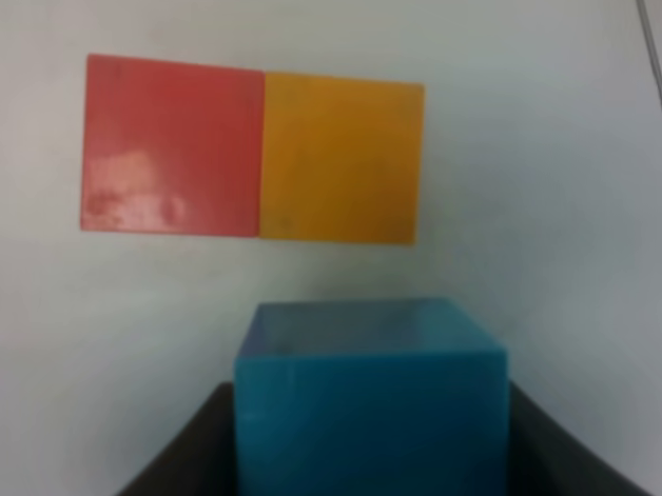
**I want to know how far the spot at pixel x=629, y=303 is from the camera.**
About 21.2 cm

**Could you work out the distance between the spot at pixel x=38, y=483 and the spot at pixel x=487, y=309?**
About 15.0 cm

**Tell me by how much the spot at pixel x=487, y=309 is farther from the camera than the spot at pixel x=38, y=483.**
About 12.0 cm

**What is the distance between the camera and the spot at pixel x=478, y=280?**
About 20.5 cm

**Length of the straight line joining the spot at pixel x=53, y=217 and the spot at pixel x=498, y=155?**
About 13.6 cm

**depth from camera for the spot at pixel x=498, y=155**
About 20.3 cm

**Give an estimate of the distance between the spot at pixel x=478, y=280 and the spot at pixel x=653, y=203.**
About 6.4 cm

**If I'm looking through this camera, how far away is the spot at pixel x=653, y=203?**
About 21.1 cm

